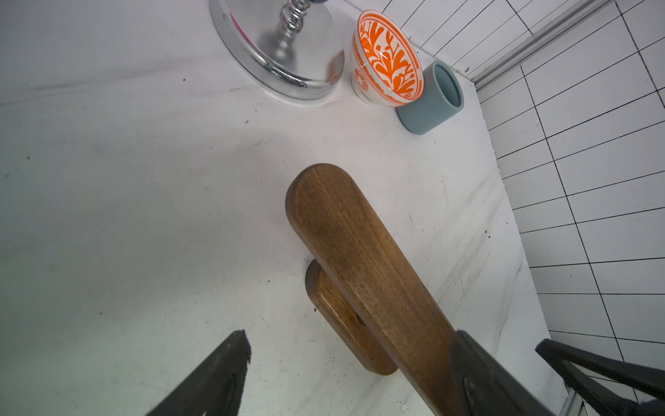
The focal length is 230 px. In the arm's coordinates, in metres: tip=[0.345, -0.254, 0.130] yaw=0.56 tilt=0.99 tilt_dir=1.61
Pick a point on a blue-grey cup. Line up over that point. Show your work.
Blue-grey cup: pixel (440, 103)
Spot straight below the gripper: (255, 321)
Gap right in the image: about 0.195 m
Gap up in the image: about 0.252 m
Image right, in the arm's axes = (cos(yaw), sin(yaw)) = (cos(0.56), sin(0.56)) = (0.847, 0.531)
Image up, in the arm's axes = (-sin(yaw), cos(yaw)) = (-0.531, 0.847)
Move = gap right * image right + gap up * image up = 0.195 * (0.847, 0.531) + 0.252 * (-0.531, 0.847) = (0.031, 0.317) m
New position = tip + move = (0.345, -0.254) + (0.031, 0.317) = (0.376, 0.063) m
Length of the move = sqrt(0.031^2 + 0.317^2) = 0.319 m
Already lined up (within 0.02 m)? 0.319 >= 0.02, so no
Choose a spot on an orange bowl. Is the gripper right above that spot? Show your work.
Orange bowl: pixel (379, 35)
Spot straight below the gripper: (255, 321)
Gap right in the image: about 0.108 m
Gap up in the image: about 0.327 m
Image right, in the arm's axes = (cos(yaw), sin(yaw)) = (cos(0.56), sin(0.56)) = (0.847, 0.531)
Image up, in the arm's axes = (-sin(yaw), cos(yaw)) = (-0.531, 0.847)
Move = gap right * image right + gap up * image up = 0.108 * (0.847, 0.531) + 0.327 * (-0.531, 0.847) = (-0.082, 0.334) m
New position = tip + move = (0.345, -0.254) + (-0.082, 0.334) = (0.263, 0.080) m
Length of the move = sqrt((-0.082)^2 + 0.334^2) = 0.344 m
Lined up (within 0.02 m)? 0.344 >= 0.02, so no
